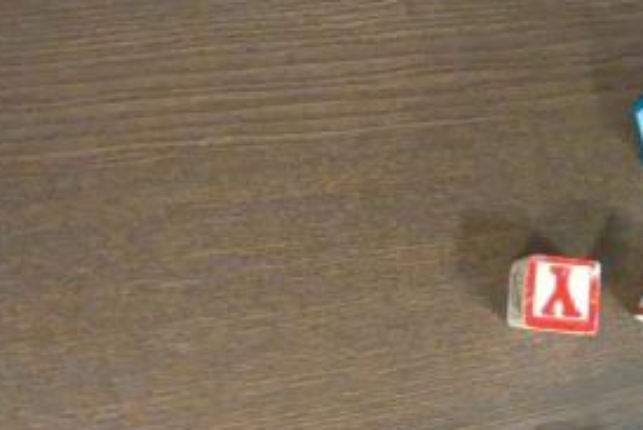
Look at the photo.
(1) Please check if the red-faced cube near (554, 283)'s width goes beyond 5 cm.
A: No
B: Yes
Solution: A
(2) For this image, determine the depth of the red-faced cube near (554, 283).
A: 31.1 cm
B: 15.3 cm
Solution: A
